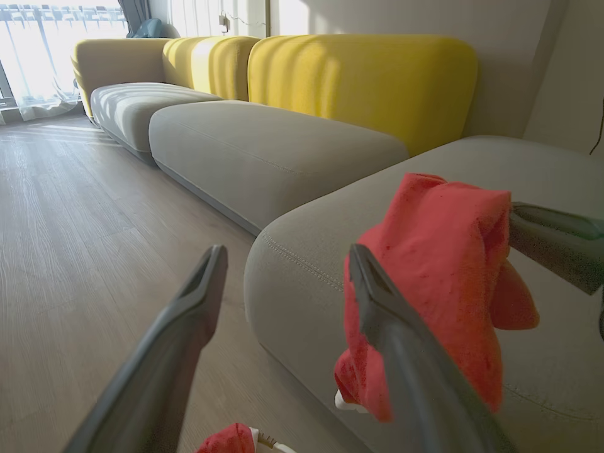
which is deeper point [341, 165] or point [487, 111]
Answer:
Point [487, 111].
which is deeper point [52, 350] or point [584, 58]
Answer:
Point [584, 58].
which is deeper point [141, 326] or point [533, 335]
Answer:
Point [141, 326].
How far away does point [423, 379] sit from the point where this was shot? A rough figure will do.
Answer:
Approximately 3 inches.
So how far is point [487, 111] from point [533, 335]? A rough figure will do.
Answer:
Approximately 46 inches.
